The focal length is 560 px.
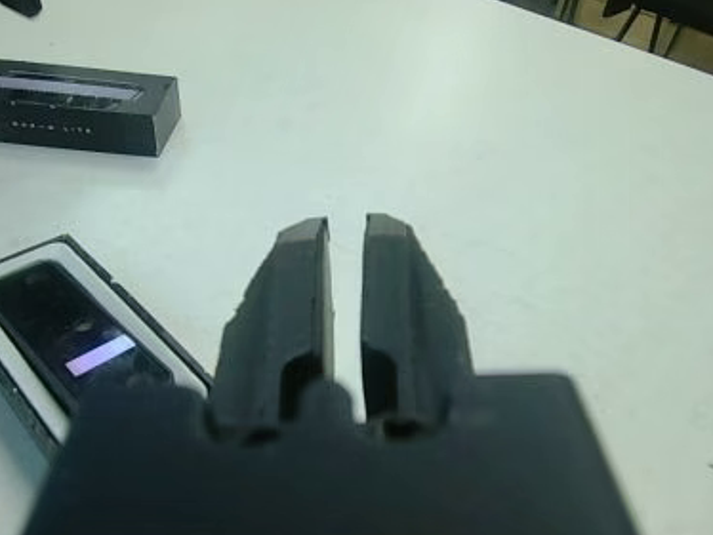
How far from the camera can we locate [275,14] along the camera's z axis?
0.52 meters

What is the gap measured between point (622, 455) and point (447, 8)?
50.2 cm

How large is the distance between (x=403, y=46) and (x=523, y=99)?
0.12m

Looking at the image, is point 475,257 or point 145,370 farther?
point 475,257

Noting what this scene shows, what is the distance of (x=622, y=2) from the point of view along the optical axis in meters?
2.12

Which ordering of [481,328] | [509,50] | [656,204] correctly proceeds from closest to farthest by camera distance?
1. [481,328]
2. [656,204]
3. [509,50]

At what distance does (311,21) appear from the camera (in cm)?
51.3

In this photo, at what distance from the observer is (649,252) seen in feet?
0.99

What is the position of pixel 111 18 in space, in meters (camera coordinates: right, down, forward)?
(-0.211, -0.215, 0.476)

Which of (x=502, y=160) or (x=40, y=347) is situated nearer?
(x=40, y=347)

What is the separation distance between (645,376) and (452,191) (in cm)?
14.1

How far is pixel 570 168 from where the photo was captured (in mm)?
359

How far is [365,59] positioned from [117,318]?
1.095ft

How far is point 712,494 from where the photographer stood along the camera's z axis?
7.89 inches

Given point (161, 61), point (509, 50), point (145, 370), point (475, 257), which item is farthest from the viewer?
point (509, 50)

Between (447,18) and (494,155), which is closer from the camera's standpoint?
(494,155)

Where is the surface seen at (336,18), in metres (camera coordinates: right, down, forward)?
(-0.019, -0.236, 0.528)

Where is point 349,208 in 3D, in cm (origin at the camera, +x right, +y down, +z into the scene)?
(-0.4, -3.2, 30.3)

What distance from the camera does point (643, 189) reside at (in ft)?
1.14

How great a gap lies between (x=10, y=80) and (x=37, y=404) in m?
0.24

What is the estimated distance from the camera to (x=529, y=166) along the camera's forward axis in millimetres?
356

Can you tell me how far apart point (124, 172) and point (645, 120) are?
36.6cm

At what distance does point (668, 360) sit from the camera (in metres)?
0.25
